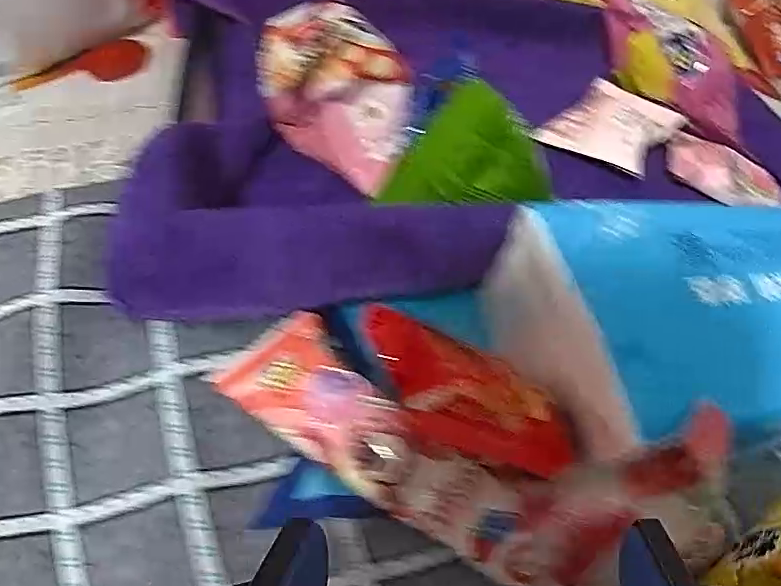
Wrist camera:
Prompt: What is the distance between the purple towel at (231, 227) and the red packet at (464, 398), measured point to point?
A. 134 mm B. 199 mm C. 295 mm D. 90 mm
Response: D

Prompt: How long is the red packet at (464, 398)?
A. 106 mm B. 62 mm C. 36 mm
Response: B

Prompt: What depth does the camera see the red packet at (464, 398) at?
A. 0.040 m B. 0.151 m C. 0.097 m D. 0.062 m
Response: B

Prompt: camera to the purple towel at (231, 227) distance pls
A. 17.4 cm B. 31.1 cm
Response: A

